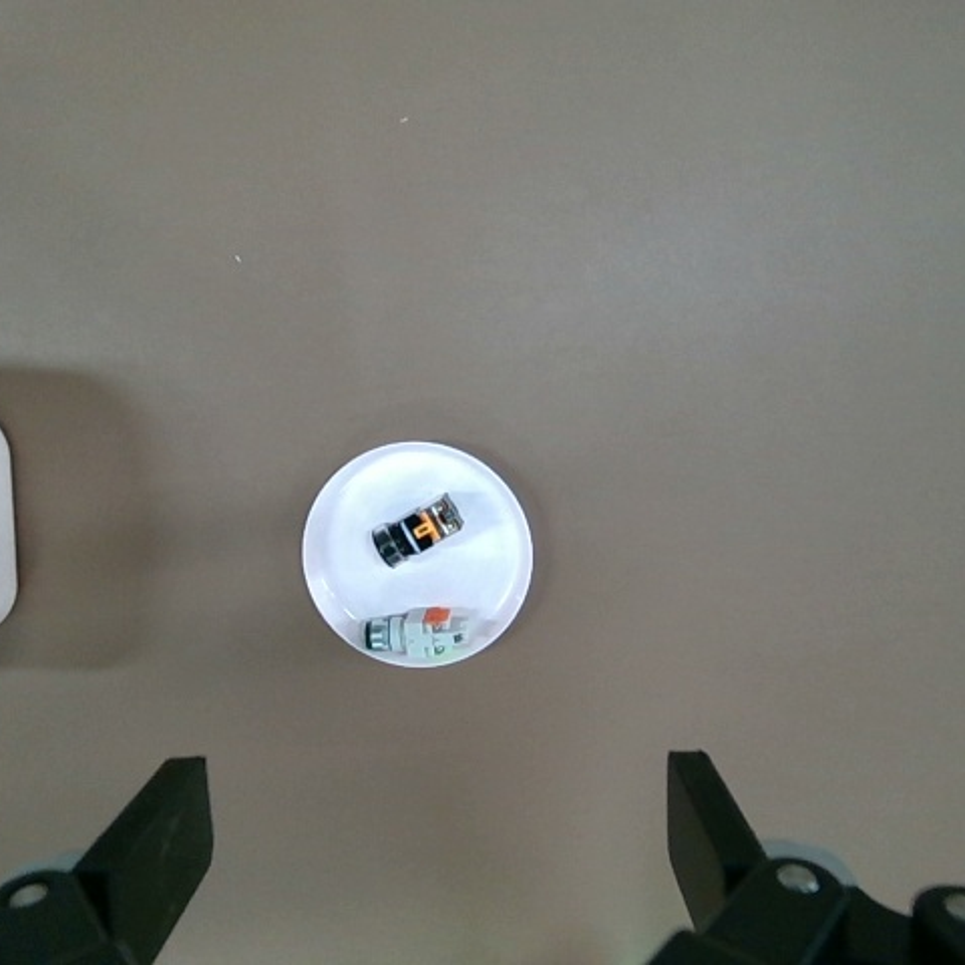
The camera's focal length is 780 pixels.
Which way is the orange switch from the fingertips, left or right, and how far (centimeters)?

4 cm to the left

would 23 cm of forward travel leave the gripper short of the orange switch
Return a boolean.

true

